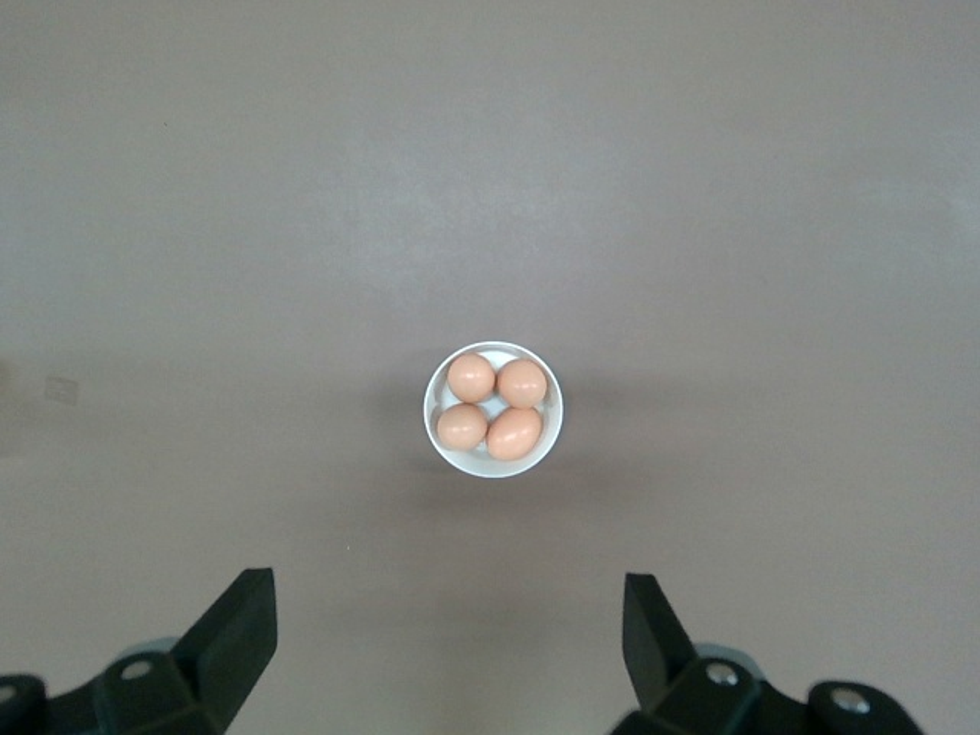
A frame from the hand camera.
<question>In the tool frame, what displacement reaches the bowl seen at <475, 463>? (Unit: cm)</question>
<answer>0.2 cm left, 6.4 cm down and 35.7 cm forward</answer>
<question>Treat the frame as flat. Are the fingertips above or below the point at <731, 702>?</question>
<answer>Above</answer>
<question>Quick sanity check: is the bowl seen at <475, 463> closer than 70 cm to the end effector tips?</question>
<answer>Yes</answer>
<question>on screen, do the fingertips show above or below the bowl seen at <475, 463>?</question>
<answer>Below</answer>
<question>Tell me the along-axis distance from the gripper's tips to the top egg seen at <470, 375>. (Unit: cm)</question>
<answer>34.2 cm</answer>
